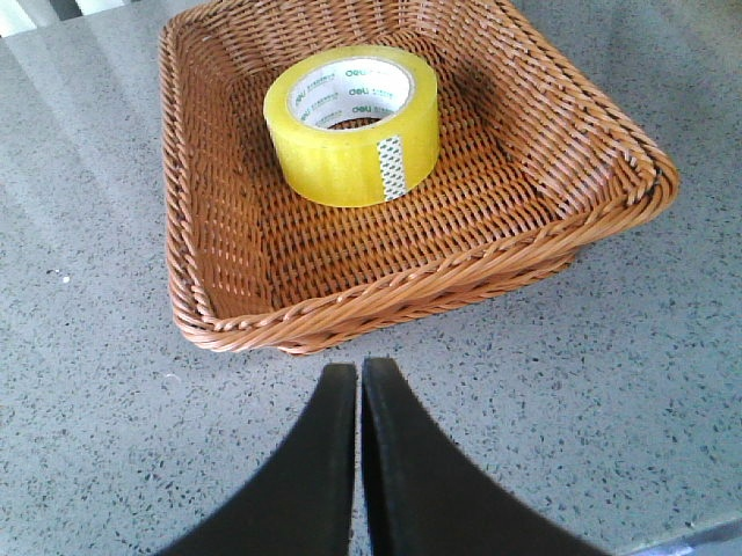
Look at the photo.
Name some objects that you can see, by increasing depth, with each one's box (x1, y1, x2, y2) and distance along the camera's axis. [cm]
- brown wicker basket: [160, 0, 679, 353]; 34.7 cm
- yellow tape roll: [263, 45, 439, 207]; 42.0 cm

